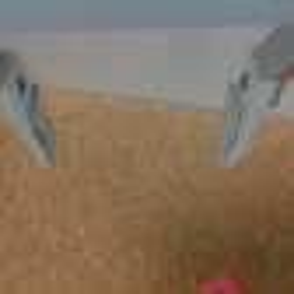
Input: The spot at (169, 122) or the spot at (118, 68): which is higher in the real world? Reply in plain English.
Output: The spot at (118, 68) is higher.
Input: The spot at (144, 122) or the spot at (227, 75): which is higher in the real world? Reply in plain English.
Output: The spot at (227, 75) is higher.
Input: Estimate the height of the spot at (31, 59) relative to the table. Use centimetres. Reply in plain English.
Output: It's 4.6 cm up.
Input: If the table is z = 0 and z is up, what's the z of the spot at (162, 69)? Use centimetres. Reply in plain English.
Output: It's 5.0 cm up.
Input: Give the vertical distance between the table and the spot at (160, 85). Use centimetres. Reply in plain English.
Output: It's 2.8 cm up.
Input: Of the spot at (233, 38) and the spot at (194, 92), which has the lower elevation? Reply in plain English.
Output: The spot at (194, 92) is lower.
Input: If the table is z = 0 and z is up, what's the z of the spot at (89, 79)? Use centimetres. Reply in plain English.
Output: Its height is 2.5 cm.
